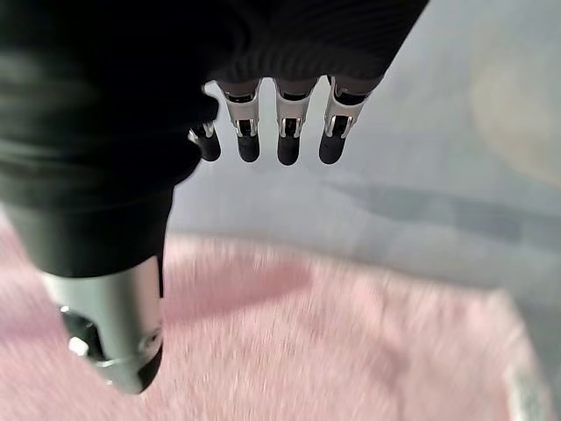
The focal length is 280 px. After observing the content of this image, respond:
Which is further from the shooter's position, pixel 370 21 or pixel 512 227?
pixel 512 227

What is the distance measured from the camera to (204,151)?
16.5 centimetres

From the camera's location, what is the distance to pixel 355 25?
0.217 feet

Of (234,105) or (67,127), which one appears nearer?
(67,127)

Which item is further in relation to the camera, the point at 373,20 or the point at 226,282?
the point at 226,282

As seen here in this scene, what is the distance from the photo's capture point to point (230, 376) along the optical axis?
201 millimetres

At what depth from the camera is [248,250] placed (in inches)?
9.42

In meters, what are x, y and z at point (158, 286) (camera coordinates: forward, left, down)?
(0.077, 0.031, 0.017)

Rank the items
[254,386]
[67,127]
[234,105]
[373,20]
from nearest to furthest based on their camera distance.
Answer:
1. [67,127]
2. [373,20]
3. [234,105]
4. [254,386]

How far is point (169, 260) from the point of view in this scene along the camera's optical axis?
0.737 feet

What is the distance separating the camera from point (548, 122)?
22.5 cm

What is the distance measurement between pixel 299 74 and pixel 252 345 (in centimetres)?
18.5

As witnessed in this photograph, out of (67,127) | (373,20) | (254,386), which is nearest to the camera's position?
(67,127)

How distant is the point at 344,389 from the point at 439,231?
16.1cm

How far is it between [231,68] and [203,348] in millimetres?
189

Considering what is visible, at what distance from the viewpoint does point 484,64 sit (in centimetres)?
20.9

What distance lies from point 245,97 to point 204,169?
0.326 feet

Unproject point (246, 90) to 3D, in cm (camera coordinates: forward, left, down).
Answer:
(12.5, 0.9, -6.0)

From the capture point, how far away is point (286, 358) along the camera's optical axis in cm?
20.4

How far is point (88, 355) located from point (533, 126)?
329 millimetres

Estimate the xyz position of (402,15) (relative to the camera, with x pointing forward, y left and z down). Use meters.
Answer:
(0.066, -0.032, -0.050)

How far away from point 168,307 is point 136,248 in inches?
6.48

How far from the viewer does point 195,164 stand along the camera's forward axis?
0.224 ft
